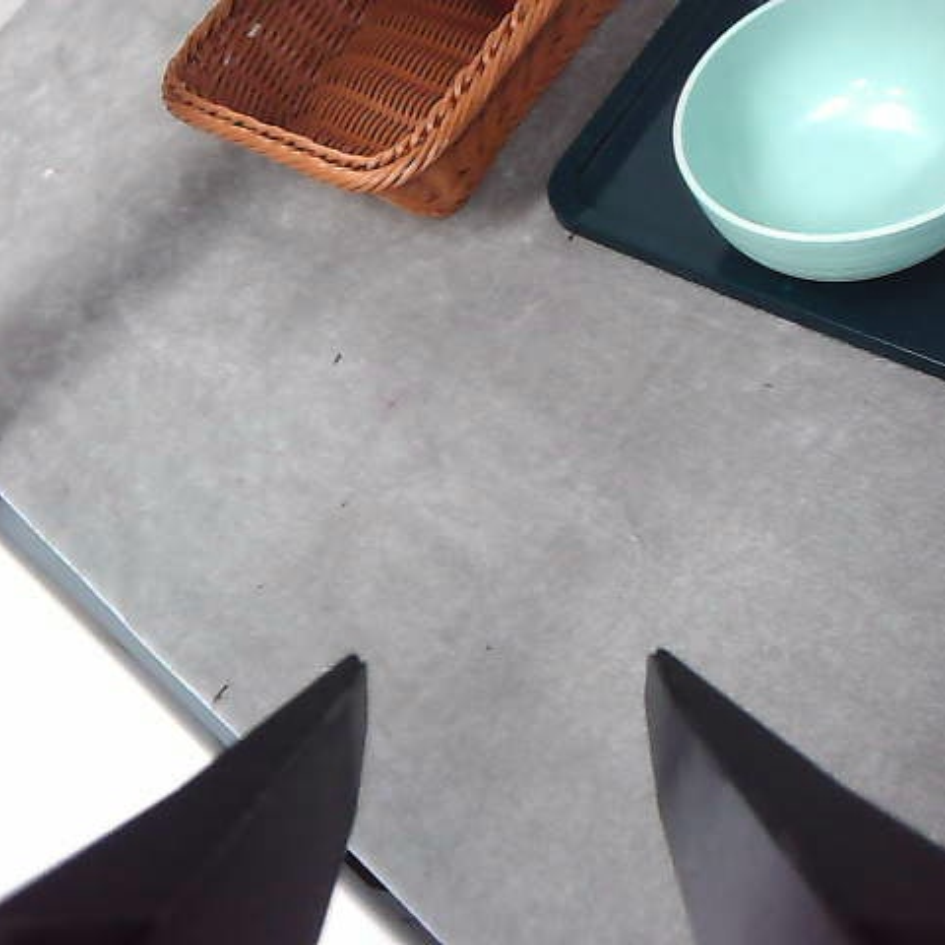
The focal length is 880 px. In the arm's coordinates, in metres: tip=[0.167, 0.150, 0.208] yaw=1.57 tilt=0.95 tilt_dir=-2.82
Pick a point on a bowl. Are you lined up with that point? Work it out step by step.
Bowl: at (861, 128)
Going straight down, the gripper lands at: (739, 846)
Gap right in the picture ~ 0.082 m
Gap up in the picture ~ 0.261 m
Picture right, in the arm's axes = (cos(yaw), sin(yaw)) = (cos(1.57), sin(1.57)) = (0.001, 1.000)
Picture up, in the arm's axes = (-sin(yaw), cos(yaw)) = (-1.000, 0.001)
Move = gap right * picture right + gap up * picture up = 0.082 * (0.001, 1.000) + 0.261 * (-1.000, 0.001) = (-0.261, 0.082) m
New position = tip + move = (0.167, 0.150) + (-0.261, 0.082) = (-0.094, 0.232) m
Distance to move = sqrt((-0.261)**2 + 0.082**2) = 0.274 m
Lined up (within 0.02 m)? 0.274 >= 0.02, so no
